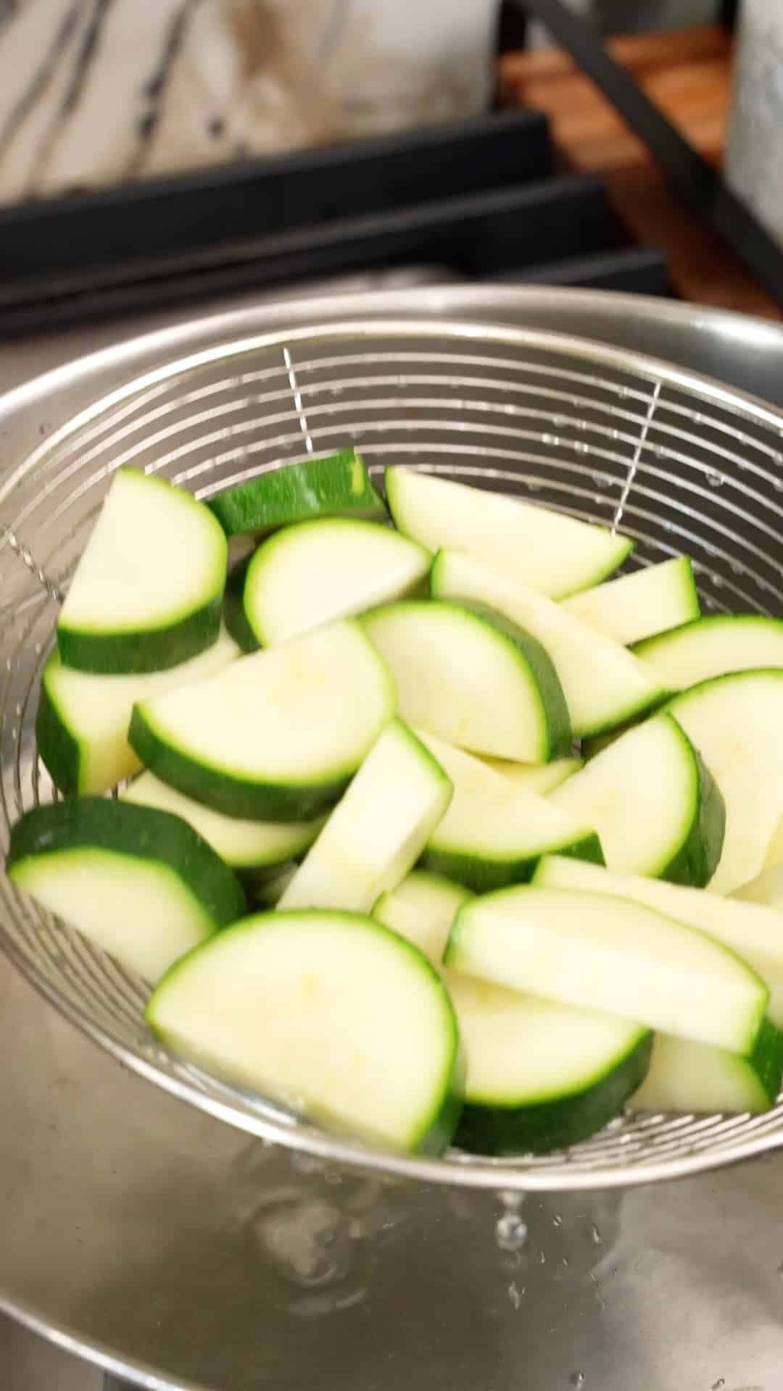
true length of the sliced zucchini at pixel x=610, y=961 (cm): 5
breadth of the zucchini slice at pixel x=322, y=1024 (cm): 3
point-to-point distance the sliced zucchini at pixel x=610, y=961–the zucchini slice at pixel x=322, y=1024 (cm): 5
